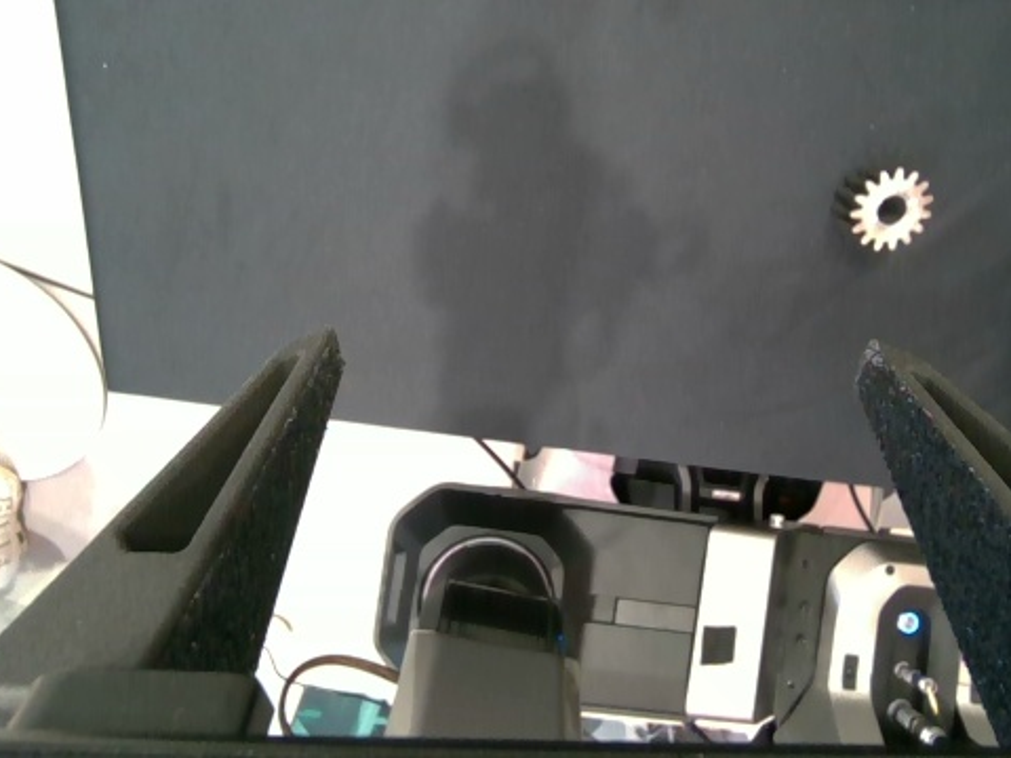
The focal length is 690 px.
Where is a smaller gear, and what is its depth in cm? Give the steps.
Position in the image: (887, 198)
Edges: (851, 222), (931, 197)
Size in pixels = √((931 - 851)² + (222 - 197)²) = 84 px
Actual size ≈ 4.1 cm
Distance = focal length · actual size / size in pixels = 690 · 4.1 / 84 = 33.7 cm
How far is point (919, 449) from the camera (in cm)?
10.5
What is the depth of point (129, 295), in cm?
38.9
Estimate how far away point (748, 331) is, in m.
0.40
